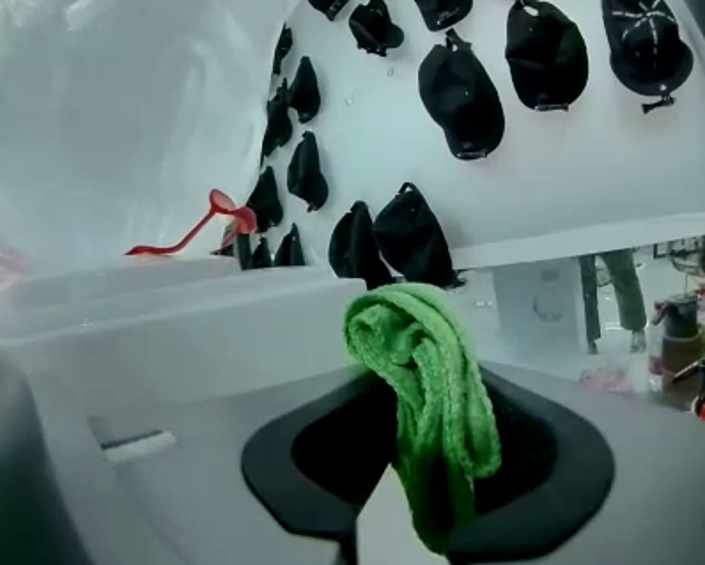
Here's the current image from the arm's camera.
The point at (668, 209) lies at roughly 8.2 inches from the camera.
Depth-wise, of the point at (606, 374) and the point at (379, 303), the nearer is the point at (379, 303).
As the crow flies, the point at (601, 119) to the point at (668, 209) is 7.3 inches.
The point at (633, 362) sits 13.8 inches from the camera.
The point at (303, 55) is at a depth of 32.4 inches.
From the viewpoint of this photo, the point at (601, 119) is 9.7 inches away.
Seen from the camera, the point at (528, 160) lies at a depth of 14.3 inches.
